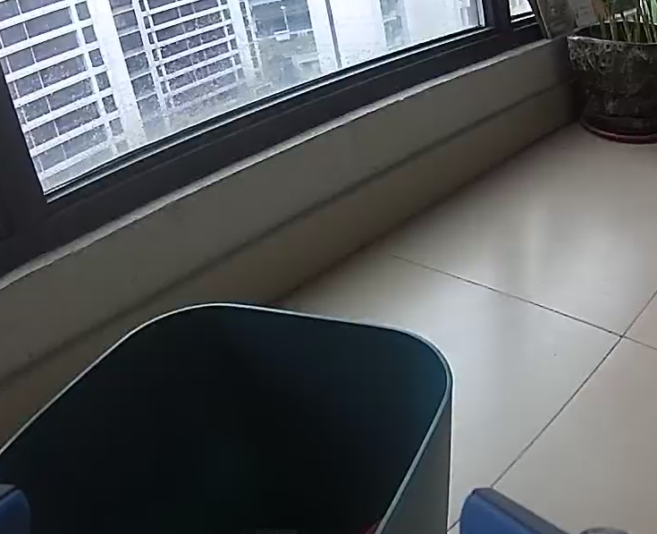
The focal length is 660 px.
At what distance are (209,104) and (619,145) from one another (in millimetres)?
931

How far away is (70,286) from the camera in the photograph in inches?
30.39

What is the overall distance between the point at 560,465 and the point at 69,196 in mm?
673

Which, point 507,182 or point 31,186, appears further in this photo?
point 507,182

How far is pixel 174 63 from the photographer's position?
0.94m

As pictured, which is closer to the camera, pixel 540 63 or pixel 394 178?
pixel 394 178

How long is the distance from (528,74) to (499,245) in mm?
540

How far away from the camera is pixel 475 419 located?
0.74m

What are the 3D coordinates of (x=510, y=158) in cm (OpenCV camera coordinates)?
(39.6, -23.8, 139.6)

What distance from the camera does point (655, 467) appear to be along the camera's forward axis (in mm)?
633

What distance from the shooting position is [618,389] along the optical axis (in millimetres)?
748

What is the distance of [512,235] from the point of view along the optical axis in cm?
110.8

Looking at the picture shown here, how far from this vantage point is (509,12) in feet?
4.68

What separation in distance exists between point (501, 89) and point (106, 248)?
91.6cm

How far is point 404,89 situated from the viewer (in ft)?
3.99

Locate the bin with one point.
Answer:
(428, 462)

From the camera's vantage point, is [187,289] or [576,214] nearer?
[187,289]

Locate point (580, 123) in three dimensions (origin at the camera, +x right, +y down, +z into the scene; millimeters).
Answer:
(620, -357, 1527)
